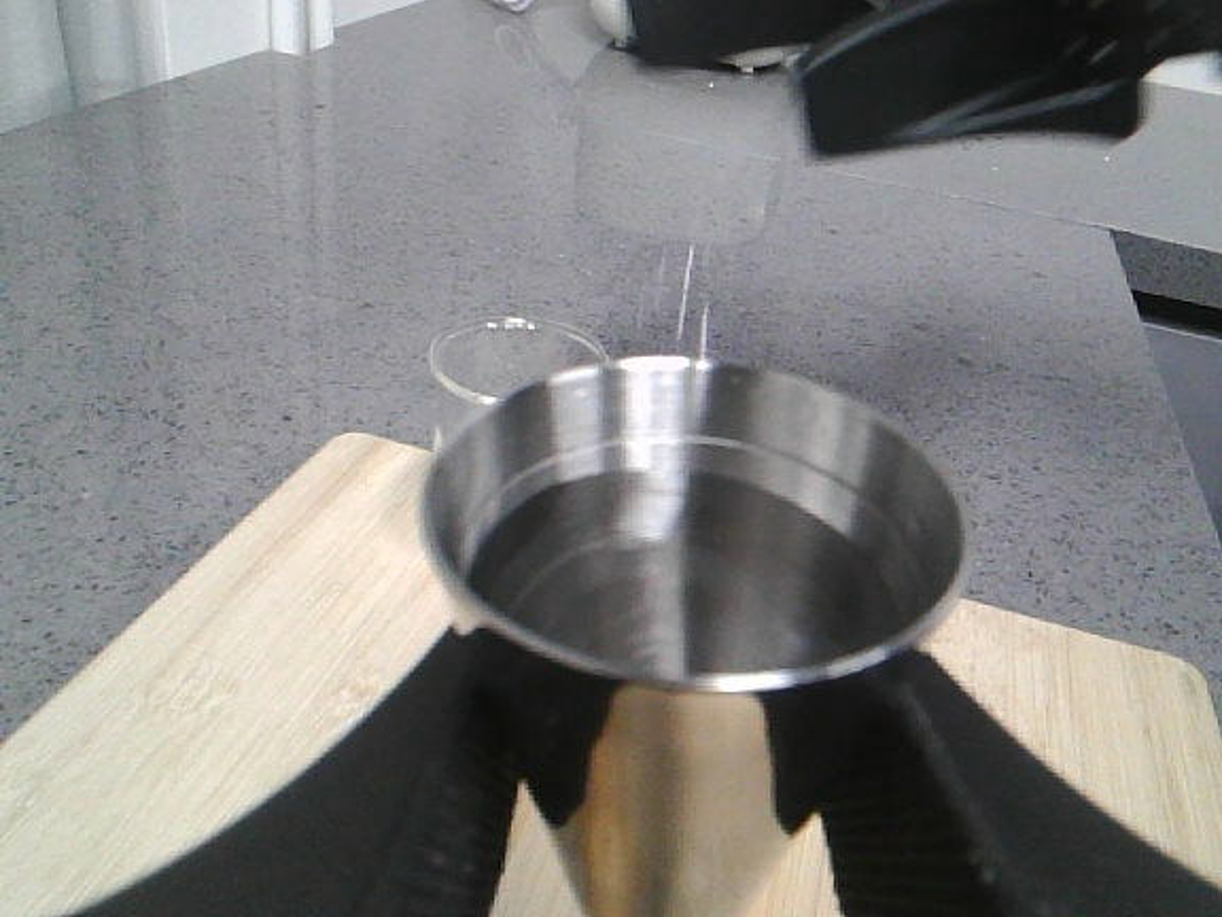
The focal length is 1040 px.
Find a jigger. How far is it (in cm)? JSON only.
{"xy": [686, 550], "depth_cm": 11.6}
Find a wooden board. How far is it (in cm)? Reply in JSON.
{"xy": [304, 618], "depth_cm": 27.7}
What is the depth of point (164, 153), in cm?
59.2
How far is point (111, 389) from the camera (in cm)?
38.4
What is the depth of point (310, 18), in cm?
82.2
